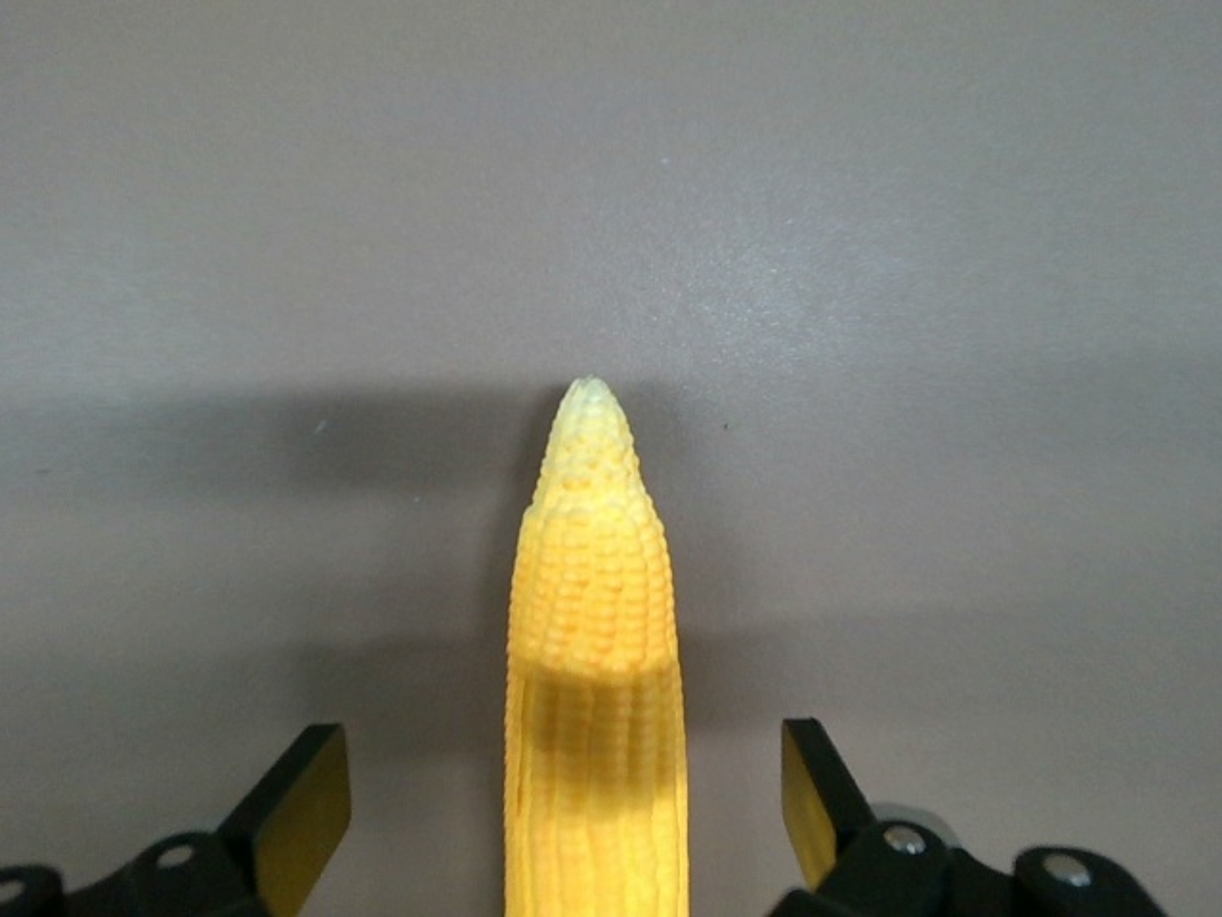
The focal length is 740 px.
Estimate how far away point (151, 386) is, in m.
0.201
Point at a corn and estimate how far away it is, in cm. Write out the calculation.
Pixel: (596, 746)
Edges: (509, 649), (677, 646)
Size in the image = √((677 − 509)² + (649 − 646)²) = 168 px
Real size ≈ 3.9 cm
Distance from the camera = focal length × real size ÷ size in the image = 740 × 3.9 ÷ 168 = 17.2 cm
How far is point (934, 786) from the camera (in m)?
0.221
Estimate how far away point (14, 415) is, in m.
0.201
